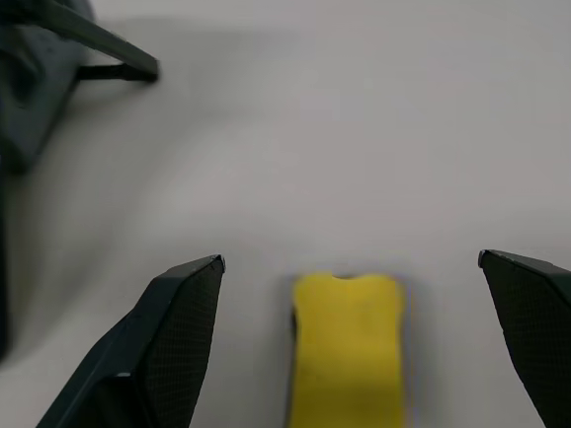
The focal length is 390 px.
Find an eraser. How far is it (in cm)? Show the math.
Position in the image: (347, 368)
Edges: (291, 371), (402, 371)
Size in the image = 402 - 291 = 111 px
Physical size ≈ 3.4 cm
Distance from the camera = focal length · physical size / size in the image = 390 · 3.4 / 111 = 11.9 cm
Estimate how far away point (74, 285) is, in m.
0.146
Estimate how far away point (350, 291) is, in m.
0.130
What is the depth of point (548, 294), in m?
0.074
